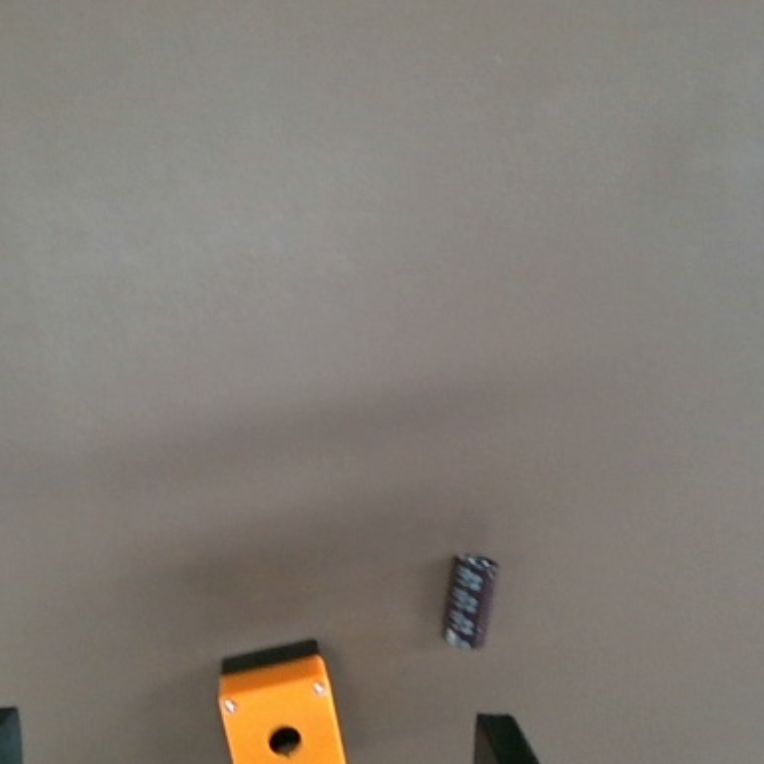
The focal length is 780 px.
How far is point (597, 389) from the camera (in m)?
0.550
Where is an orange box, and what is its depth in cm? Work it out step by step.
Position in the image: (276, 703)
Endpoints: (225, 734), (334, 710)
Size in pixels = √((334 - 225)² + (734 - 710)²) = 112 px
True size ≈ 7.3 cm
Depth = focal length · true size / size in pixels = 780 · 7.3 / 112 = 50.8 cm
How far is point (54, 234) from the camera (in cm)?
49.5
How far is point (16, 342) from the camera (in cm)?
50.5
